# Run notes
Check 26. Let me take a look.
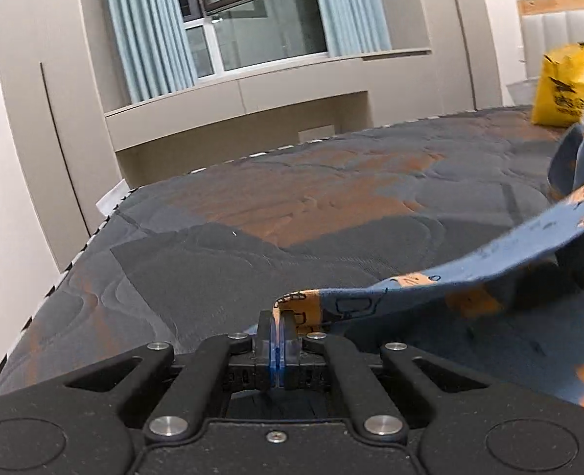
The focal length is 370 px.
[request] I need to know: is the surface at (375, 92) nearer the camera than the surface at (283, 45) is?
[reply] Yes
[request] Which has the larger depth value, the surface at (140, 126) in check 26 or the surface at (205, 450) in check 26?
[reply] That would be the surface at (140, 126) in check 26.
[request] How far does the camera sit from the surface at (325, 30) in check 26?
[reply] 2.04m from the camera.
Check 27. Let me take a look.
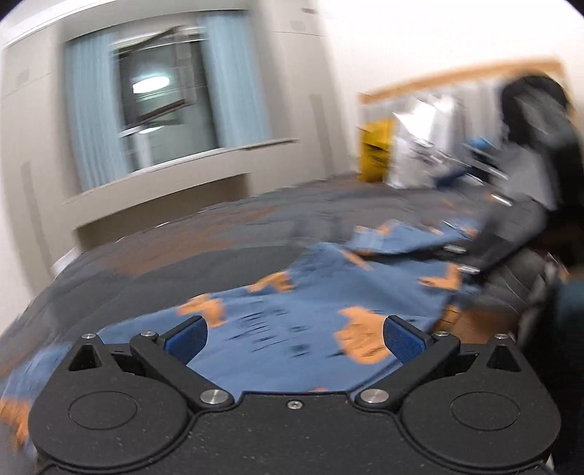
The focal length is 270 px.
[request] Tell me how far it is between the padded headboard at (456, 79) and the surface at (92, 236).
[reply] Somewhere around 2.69m.
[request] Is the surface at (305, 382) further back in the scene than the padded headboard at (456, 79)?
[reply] No
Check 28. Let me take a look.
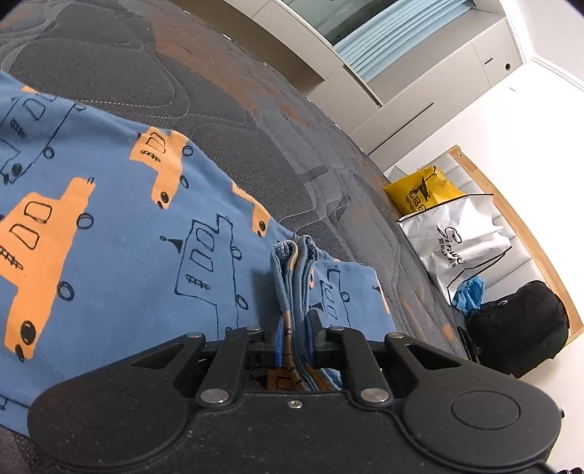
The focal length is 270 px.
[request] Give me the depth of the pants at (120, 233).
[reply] The depth is 0.12m.
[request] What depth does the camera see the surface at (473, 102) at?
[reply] Roughly 1.72m.
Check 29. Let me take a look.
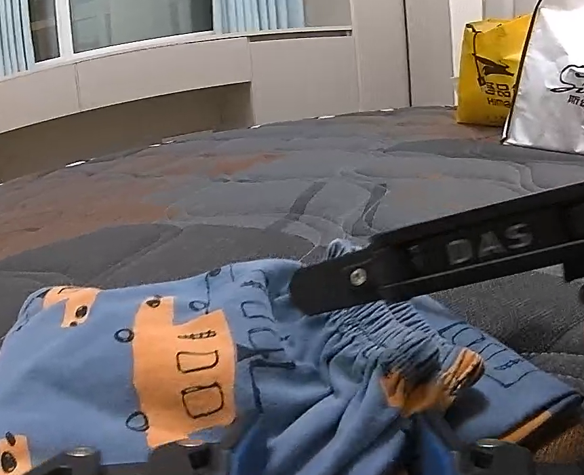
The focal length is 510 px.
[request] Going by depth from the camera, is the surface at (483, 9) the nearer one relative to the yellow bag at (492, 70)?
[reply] No
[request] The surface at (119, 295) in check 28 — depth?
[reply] 0.10m from the camera.
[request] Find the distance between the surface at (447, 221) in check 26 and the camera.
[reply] The surface at (447, 221) in check 26 sits about 0.49m away.
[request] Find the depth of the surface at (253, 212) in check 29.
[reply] 0.55m from the camera.
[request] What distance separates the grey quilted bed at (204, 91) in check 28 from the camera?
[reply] It's roughly 0.34m from the lens.
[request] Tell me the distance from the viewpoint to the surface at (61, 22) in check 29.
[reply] Maybe 2.10m.
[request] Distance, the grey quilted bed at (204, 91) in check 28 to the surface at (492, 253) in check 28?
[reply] 0.92m or so.
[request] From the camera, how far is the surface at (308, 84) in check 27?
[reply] About 1.99m from the camera.
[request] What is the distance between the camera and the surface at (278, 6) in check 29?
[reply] Its depth is about 2.28m.
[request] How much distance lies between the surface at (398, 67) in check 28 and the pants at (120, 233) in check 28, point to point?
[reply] The distance is about 2.42m.
